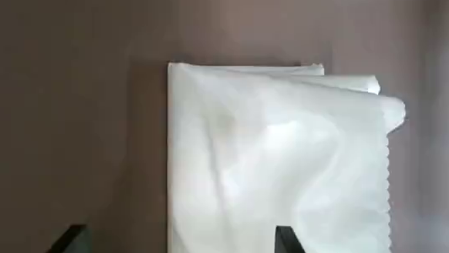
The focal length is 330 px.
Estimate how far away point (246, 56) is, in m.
0.277
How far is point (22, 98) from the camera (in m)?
0.182
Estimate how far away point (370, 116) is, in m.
0.224
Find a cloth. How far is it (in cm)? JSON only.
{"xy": [276, 187], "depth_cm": 21.9}
